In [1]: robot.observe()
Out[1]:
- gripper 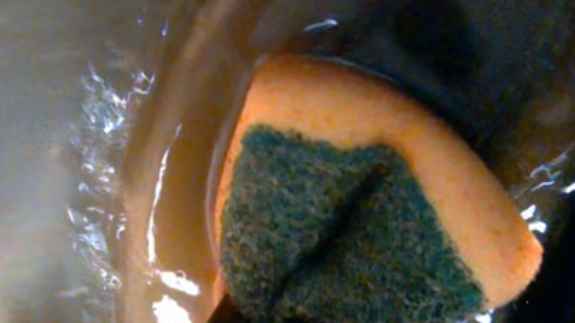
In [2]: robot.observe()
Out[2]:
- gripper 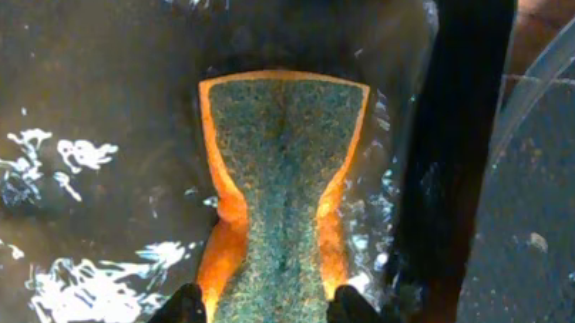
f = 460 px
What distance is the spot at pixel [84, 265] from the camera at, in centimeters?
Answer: It's about 16.1 centimetres away.
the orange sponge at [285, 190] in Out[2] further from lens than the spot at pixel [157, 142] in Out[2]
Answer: no
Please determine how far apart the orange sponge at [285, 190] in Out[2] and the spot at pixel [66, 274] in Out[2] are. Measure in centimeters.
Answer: It's about 8.7 centimetres.
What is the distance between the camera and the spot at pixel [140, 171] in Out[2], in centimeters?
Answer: The depth is 16.0 centimetres.
